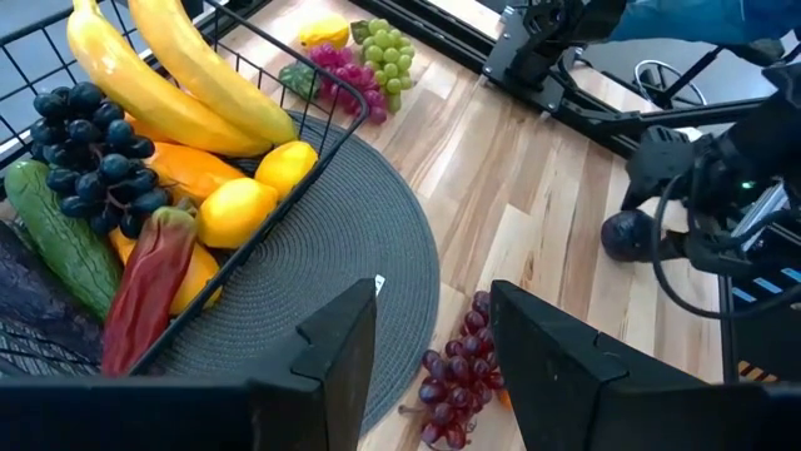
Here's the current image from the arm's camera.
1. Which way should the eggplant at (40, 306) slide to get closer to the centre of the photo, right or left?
Right
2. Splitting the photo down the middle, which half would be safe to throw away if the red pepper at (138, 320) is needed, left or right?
Right
